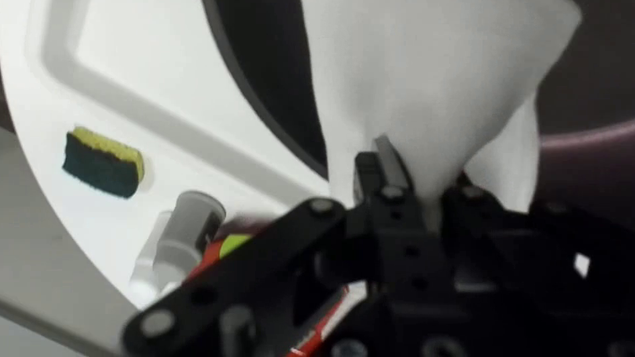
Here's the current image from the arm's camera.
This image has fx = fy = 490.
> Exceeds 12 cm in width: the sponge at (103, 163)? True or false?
false
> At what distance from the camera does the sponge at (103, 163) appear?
The z-distance from the camera to the sponge at (103, 163) is 411 mm.
